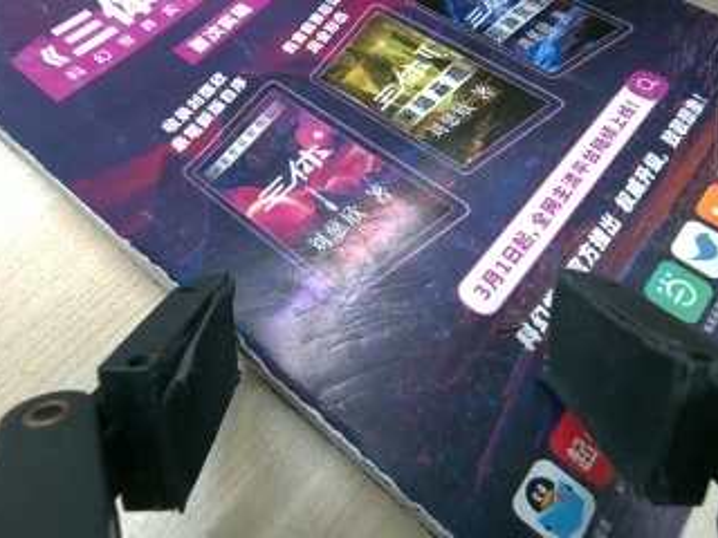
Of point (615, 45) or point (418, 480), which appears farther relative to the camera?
point (615, 45)

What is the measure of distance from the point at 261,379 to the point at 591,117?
0.11m

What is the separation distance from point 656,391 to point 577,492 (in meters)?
0.03

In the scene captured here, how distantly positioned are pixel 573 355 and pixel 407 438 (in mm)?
33

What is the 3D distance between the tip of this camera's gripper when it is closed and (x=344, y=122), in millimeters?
50

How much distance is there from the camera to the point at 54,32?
0.490 ft

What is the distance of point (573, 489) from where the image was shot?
0.280 ft

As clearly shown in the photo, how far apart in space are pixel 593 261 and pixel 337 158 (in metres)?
0.06

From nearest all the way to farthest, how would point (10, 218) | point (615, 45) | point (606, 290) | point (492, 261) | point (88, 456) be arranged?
point (88, 456) < point (606, 290) < point (492, 261) < point (10, 218) < point (615, 45)

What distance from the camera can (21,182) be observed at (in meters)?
0.14

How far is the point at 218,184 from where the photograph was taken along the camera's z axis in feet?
0.40

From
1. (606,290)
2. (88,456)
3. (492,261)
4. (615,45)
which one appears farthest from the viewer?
(615,45)

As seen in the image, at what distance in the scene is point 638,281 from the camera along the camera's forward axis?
4.10 inches

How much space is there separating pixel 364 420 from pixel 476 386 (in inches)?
0.88

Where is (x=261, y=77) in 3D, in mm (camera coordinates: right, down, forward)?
(-29, -56, 142)

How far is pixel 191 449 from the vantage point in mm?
71

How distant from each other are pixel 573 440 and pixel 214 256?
7.9 centimetres

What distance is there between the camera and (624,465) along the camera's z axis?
7.3 centimetres

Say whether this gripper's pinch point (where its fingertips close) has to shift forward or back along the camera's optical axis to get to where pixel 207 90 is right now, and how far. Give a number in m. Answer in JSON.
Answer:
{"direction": "forward", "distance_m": 0.025}

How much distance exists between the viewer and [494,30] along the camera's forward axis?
154 millimetres

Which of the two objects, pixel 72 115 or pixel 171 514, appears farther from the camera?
pixel 72 115

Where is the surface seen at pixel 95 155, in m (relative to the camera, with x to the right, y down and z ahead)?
(-0.071, -0.030, 0.129)

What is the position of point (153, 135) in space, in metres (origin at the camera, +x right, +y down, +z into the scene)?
(-0.056, -0.037, 0.133)

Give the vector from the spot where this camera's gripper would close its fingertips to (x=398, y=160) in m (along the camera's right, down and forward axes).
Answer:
(0.001, -0.035, 0.007)

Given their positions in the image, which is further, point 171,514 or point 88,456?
point 171,514

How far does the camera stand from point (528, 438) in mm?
89

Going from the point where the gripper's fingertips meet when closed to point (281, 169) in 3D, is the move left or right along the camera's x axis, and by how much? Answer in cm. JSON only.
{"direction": "left", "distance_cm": 2.7}
